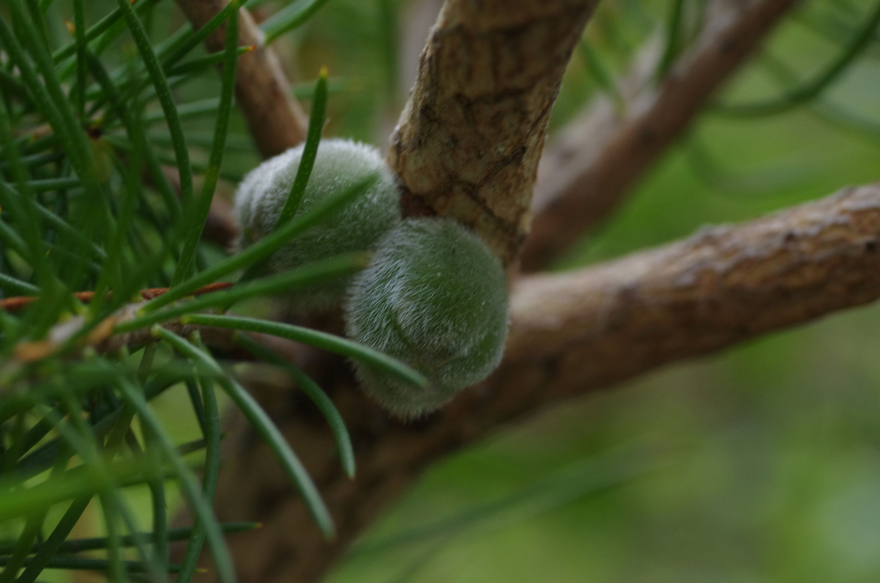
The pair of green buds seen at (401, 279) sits 2.7 inches from the camera.
